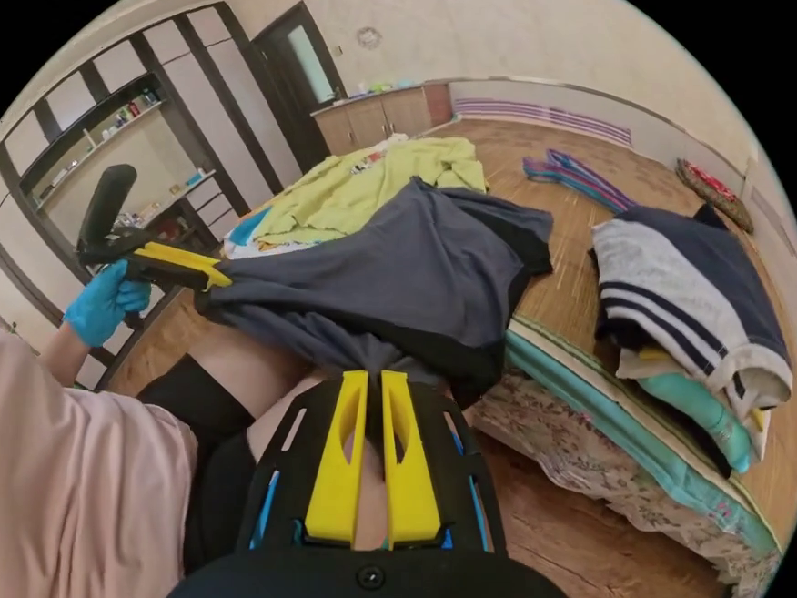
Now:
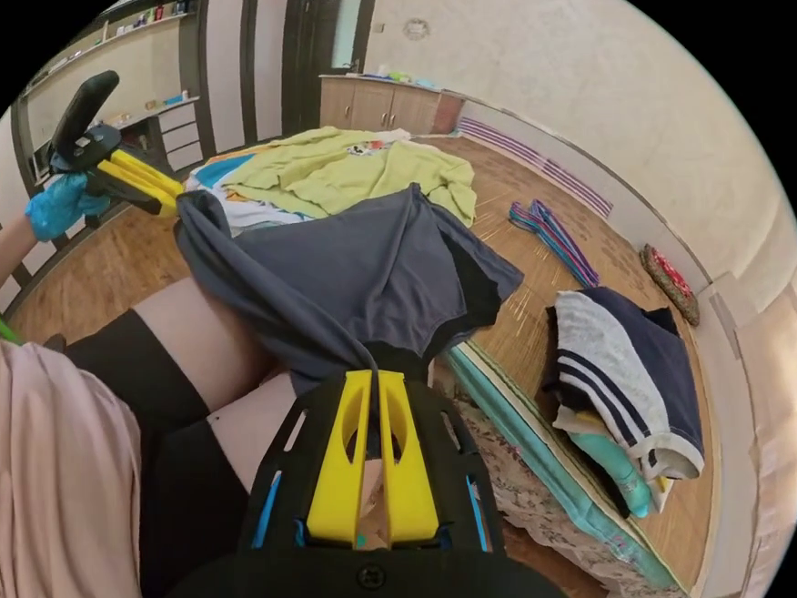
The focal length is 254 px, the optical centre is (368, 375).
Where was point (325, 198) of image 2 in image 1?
[338, 221]
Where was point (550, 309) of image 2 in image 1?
[591, 250]
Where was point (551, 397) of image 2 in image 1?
[609, 343]
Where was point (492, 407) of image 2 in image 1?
[546, 374]
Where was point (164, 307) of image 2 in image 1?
[213, 347]
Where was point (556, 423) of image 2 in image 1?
[620, 373]
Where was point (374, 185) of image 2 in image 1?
[379, 192]
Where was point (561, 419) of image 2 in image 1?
[624, 365]
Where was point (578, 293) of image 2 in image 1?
[610, 221]
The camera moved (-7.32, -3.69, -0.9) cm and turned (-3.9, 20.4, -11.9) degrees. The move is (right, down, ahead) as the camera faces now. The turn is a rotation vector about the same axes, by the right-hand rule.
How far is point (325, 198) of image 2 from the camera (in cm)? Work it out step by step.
Match in image 1: (338, 221)
Lens distortion: too large to triangulate
Estimated depth ≈ 47.5 cm
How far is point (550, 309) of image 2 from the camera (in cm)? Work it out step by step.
Match in image 1: (591, 250)
Lens distortion: too large to triangulate
Estimated depth ≈ 46.0 cm
